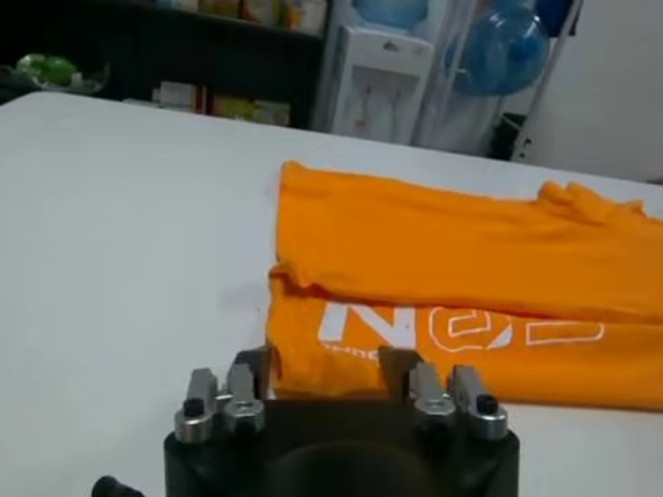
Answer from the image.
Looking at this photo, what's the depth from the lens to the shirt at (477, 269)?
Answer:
0.37 metres
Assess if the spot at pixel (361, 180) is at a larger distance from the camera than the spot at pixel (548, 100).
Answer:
No
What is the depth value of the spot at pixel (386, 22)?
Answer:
1.54 metres
